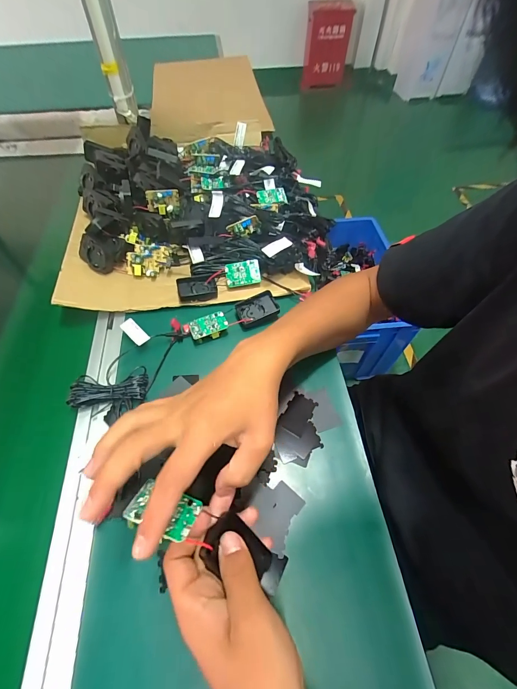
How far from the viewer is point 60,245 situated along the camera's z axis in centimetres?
108.0

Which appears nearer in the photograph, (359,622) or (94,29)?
(359,622)

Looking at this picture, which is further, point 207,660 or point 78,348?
point 78,348

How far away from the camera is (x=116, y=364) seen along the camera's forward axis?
0.423m

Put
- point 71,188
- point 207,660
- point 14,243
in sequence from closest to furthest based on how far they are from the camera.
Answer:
point 207,660 < point 71,188 < point 14,243

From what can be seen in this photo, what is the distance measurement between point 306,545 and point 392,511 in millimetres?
138

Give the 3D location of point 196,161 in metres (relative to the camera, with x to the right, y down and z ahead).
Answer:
(-0.113, -0.332, 0.571)

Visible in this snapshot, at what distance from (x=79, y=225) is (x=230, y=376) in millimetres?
450

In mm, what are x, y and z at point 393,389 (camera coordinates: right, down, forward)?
(199, 66, 481)

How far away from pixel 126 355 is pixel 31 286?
2.621 ft

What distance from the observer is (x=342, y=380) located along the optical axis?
0.431 meters

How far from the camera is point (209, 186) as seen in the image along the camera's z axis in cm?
55.9

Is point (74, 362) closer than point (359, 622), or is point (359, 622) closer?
point (359, 622)

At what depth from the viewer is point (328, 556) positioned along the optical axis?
0.328m

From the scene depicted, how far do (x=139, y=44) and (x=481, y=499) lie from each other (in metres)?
1.429

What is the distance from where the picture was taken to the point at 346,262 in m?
1.278

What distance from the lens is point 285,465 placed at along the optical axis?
369 millimetres

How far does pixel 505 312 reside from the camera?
26.2 cm

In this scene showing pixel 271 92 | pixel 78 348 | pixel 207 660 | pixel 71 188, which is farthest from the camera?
pixel 271 92

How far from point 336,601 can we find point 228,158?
66.5 centimetres

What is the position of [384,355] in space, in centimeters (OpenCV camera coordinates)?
(45.8, 3.7, 118.3)

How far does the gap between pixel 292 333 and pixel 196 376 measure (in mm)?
158

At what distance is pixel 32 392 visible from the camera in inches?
43.47
